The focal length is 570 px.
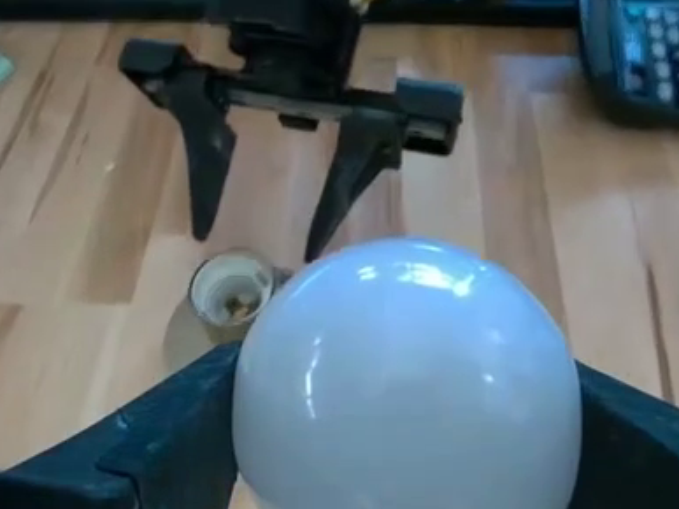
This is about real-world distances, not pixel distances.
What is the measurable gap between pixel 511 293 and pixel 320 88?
0.227 m

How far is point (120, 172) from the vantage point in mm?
405

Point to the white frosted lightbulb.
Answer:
[402,388]

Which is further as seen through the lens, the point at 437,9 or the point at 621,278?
the point at 437,9

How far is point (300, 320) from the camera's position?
3.45 inches

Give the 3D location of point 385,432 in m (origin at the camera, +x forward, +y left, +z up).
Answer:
(0.081, -0.006, -0.025)

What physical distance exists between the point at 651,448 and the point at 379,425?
0.034m

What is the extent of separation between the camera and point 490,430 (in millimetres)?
80

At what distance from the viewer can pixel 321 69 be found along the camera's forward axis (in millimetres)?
291

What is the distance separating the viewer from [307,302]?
89 millimetres

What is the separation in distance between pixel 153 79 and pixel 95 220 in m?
0.130

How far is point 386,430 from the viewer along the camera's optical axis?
0.081 m

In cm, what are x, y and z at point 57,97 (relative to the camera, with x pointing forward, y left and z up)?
(45.0, 22.8, 12.6)

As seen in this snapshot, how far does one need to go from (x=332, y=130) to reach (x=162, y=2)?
0.680 feet

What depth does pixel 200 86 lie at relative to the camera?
0.293 m

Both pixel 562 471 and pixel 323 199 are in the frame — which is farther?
pixel 323 199

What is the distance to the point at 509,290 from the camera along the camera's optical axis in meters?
0.093
